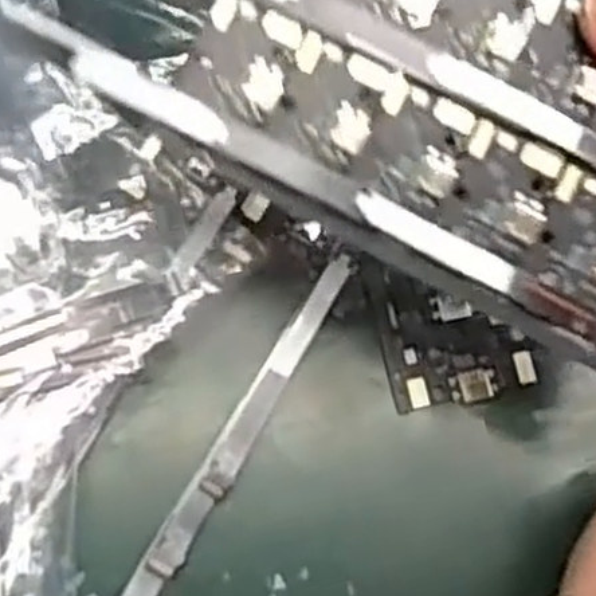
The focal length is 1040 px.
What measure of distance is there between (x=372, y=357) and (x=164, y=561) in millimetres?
76

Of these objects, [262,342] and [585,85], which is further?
[262,342]

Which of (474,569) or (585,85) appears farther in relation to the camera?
(474,569)

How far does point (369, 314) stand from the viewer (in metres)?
0.290

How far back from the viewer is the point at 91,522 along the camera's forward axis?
279 millimetres

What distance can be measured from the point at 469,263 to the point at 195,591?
0.367 feet

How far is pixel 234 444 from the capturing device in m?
0.279

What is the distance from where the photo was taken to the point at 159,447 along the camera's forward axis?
0.286 m

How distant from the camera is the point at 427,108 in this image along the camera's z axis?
23.8 centimetres

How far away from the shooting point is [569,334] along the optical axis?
0.240 m

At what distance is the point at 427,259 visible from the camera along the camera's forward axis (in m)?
0.237

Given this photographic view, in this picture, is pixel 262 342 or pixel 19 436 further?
pixel 262 342

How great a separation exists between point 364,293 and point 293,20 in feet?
0.276

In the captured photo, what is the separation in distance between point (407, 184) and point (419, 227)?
0.011 meters

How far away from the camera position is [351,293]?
29.0 cm

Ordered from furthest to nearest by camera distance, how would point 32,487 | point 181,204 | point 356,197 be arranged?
point 181,204, point 32,487, point 356,197

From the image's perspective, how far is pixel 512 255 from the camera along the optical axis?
0.239 meters

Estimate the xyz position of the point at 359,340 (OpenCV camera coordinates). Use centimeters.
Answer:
(1.7, 1.1, 29.0)

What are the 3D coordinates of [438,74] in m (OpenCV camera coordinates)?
(0.032, -0.051, 0.235)

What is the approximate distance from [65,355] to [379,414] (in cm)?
8.5

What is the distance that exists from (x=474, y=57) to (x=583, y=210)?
0.142ft

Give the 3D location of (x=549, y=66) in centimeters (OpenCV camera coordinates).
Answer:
(5.9, -5.4, 24.0)

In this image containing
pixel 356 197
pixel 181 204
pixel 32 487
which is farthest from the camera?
pixel 181 204
